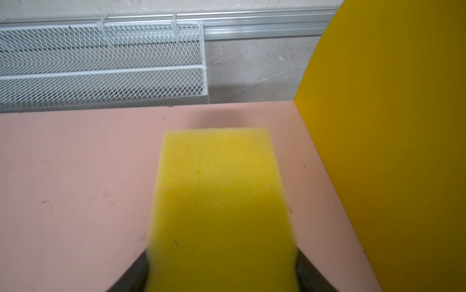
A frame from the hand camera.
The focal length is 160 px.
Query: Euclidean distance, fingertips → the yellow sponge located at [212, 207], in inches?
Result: approx 1.0 in
